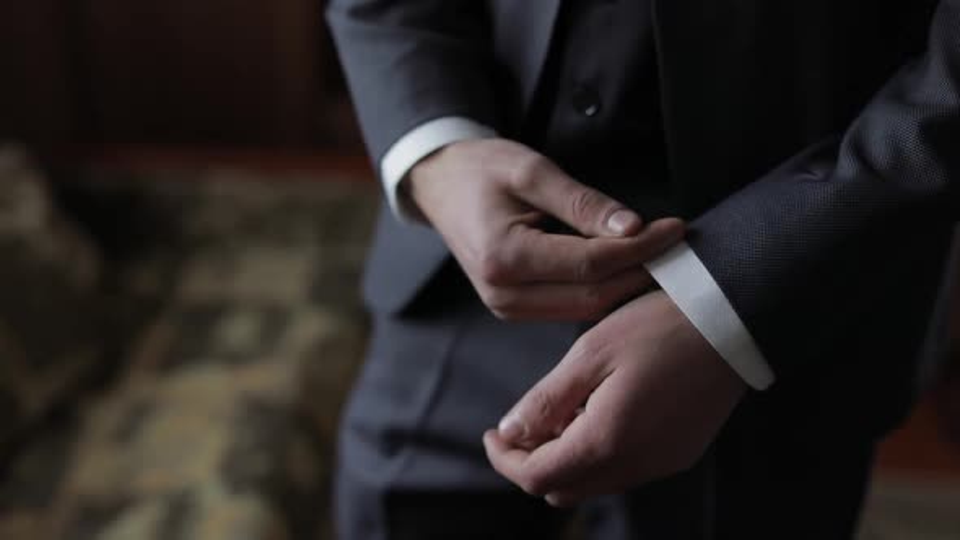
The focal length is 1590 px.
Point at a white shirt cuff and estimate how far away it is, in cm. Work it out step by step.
Position in the image: (711, 313)
Edge pixels: (664, 254), (768, 386)
Apparent size = sqrt((768 - 664)^2 + (386 - 254)^2) = 168 px
Real size: about 8.5 cm
Distance = focal length * real size / apparent size = 1590 * 8.5 / 168 = 80.4 cm
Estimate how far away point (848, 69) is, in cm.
85.6
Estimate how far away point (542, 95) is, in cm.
91.6
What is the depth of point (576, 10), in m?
0.883
